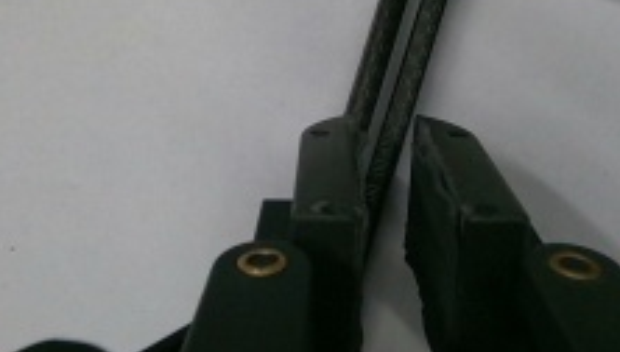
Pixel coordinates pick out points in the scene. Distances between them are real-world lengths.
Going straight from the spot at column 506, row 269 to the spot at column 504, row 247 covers 3 millimetres.
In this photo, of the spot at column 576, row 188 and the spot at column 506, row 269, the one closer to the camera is the spot at column 506, row 269.
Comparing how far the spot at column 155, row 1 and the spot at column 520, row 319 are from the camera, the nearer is the spot at column 520, row 319.
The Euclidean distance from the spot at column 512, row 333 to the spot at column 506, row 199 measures 15 millimetres.
